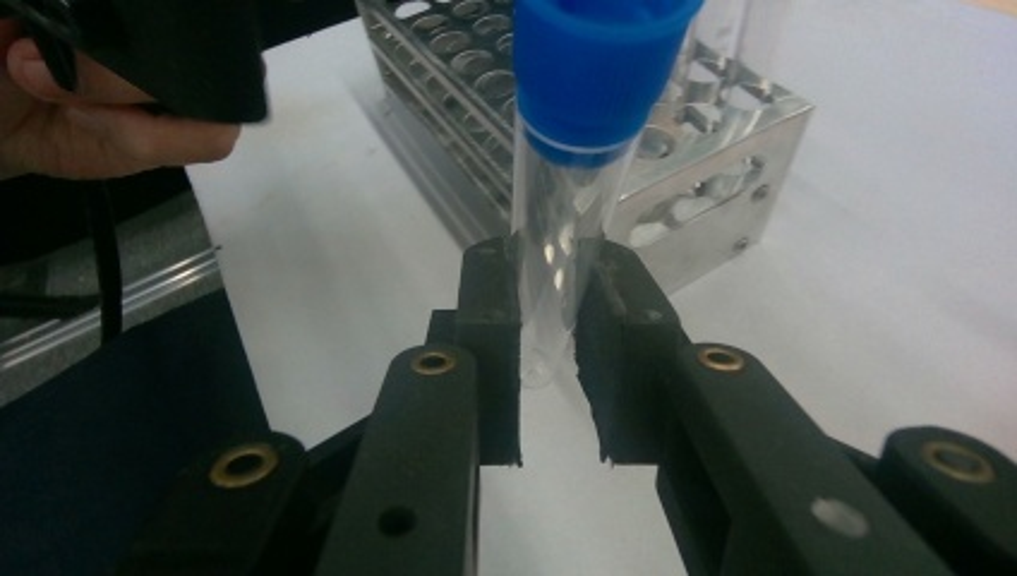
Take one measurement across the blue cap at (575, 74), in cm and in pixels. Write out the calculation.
True size ≈ 1.6 cm
Edges: (516, 74), (668, 74)
Size in the image = 668 − 516 = 152 px
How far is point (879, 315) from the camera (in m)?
0.21
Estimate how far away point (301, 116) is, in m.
0.36
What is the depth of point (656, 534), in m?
0.17
